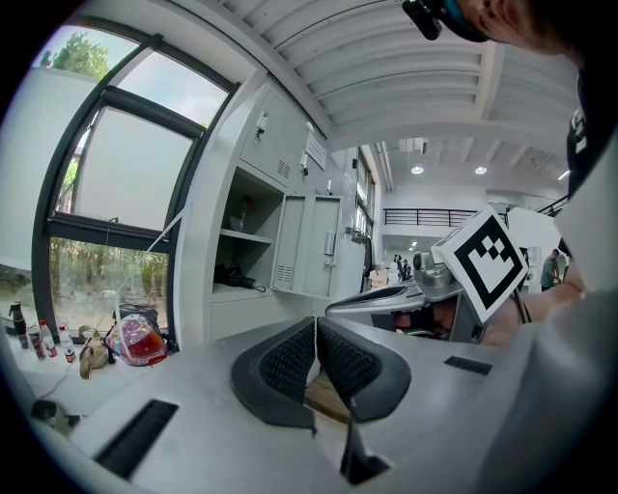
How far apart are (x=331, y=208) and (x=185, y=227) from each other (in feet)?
2.372

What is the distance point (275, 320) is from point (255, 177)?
2.016 ft

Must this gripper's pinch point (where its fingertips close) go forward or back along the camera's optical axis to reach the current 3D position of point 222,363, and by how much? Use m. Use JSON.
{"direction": "back", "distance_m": 0.062}

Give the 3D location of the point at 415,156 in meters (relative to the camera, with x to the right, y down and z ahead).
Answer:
(4.065, -3.488, 4.412)

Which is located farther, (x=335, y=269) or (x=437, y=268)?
(x=335, y=269)

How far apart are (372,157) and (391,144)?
0.935m

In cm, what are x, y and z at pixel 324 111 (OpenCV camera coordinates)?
(18.0, -173.7, 147.1)

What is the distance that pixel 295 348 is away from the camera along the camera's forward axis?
80mm

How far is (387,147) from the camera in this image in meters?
4.442

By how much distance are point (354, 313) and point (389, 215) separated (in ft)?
23.084

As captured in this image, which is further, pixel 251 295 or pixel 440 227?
pixel 440 227

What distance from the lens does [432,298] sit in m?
0.091

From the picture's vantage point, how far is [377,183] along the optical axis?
18.699ft

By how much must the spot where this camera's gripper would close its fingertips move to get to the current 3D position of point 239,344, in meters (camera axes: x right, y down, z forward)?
(-0.045, -0.001, -0.046)

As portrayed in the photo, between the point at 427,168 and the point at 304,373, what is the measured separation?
7478 mm

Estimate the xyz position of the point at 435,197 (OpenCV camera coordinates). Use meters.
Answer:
(5.332, -2.115, 4.983)

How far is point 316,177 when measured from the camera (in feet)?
2.678

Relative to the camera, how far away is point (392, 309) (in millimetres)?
108

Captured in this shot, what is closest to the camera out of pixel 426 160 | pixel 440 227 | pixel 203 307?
pixel 203 307

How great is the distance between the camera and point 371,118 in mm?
1419

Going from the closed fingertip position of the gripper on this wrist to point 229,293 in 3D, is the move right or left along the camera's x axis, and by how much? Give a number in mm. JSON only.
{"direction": "left", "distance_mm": 278}

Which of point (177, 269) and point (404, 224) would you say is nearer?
point (177, 269)

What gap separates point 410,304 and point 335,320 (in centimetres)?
6.5

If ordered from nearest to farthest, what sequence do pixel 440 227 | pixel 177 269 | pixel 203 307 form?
pixel 203 307, pixel 177 269, pixel 440 227

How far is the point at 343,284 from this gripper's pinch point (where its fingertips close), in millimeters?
1100

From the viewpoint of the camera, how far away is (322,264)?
565 millimetres

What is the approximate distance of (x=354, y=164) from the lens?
2.692 meters
